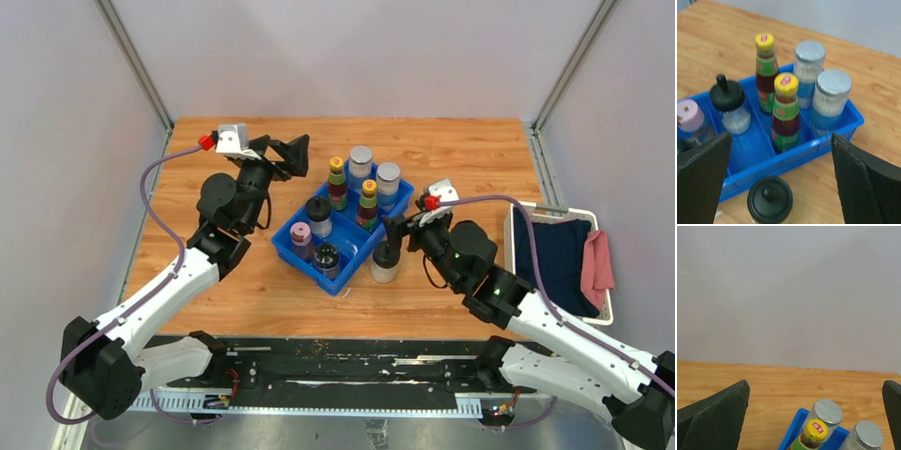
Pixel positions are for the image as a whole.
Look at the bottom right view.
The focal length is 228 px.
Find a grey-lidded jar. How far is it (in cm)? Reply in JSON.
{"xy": [827, 412], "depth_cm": 41.0}
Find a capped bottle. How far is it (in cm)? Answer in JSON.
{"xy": [814, 432], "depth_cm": 31.8}
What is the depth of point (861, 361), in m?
0.81
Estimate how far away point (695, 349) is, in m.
0.57
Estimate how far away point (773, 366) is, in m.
0.69
